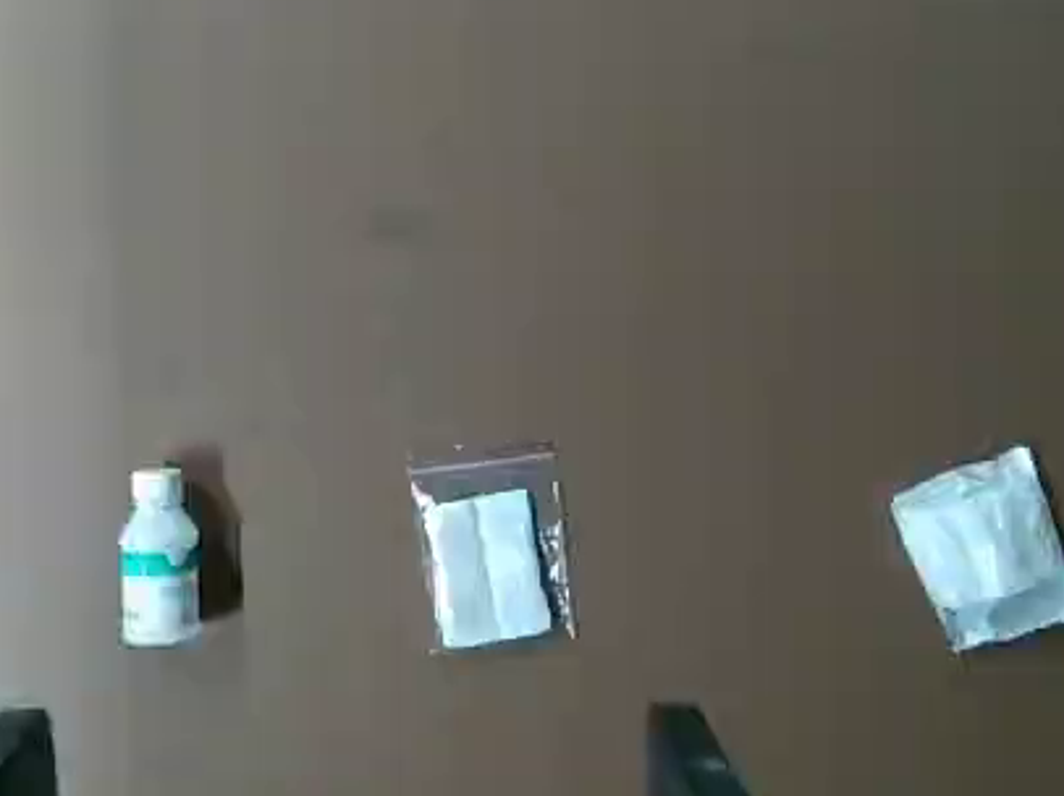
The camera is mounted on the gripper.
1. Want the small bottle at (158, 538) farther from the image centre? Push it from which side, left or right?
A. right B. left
A.
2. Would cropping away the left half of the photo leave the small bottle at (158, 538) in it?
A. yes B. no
B.
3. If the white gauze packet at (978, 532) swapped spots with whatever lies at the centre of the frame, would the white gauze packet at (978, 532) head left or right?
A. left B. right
A.
